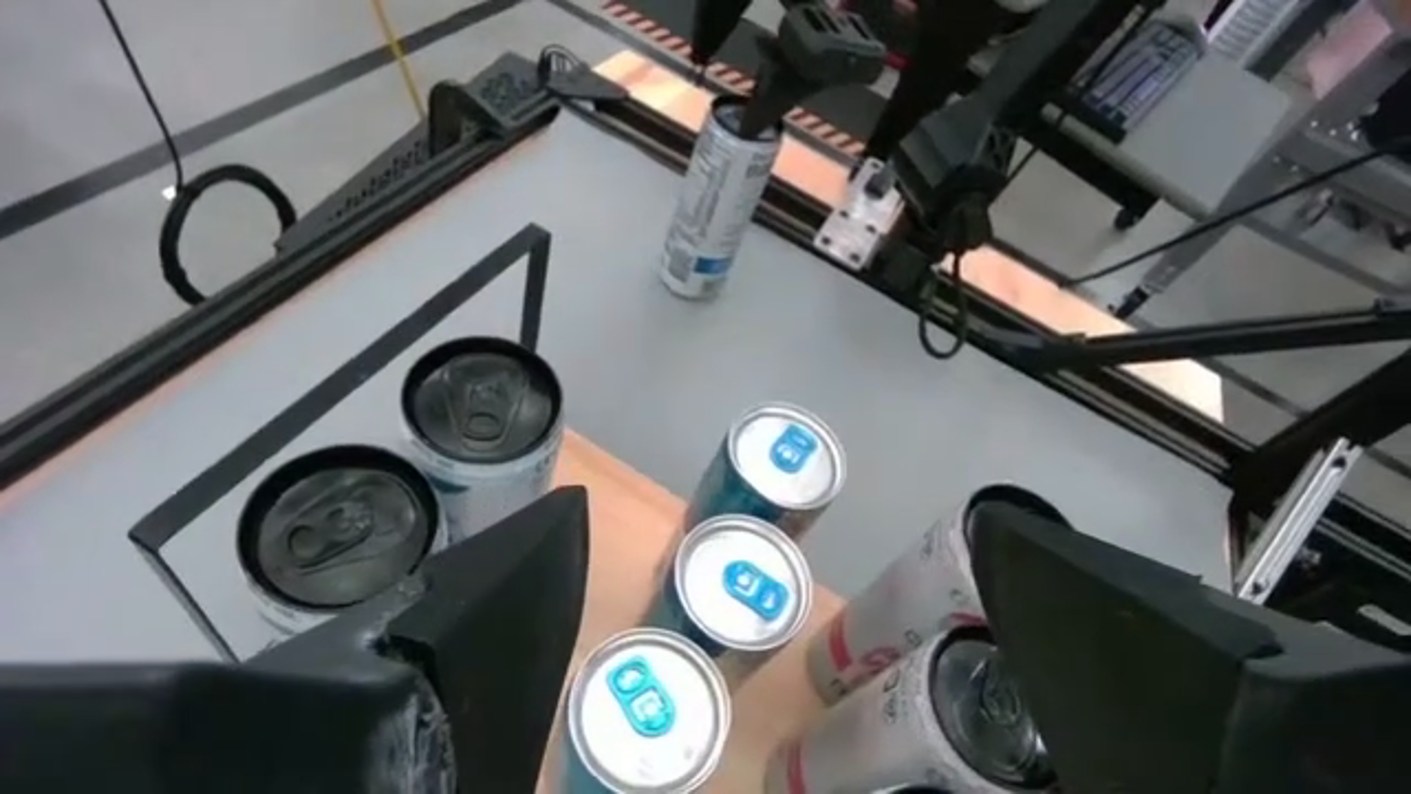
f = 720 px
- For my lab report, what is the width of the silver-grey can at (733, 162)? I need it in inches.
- 2.2 in.
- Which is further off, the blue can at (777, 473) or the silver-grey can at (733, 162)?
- The silver-grey can.
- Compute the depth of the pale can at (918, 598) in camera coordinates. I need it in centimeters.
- 30.2 cm.
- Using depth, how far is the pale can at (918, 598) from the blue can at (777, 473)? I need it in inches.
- 3.2 in.
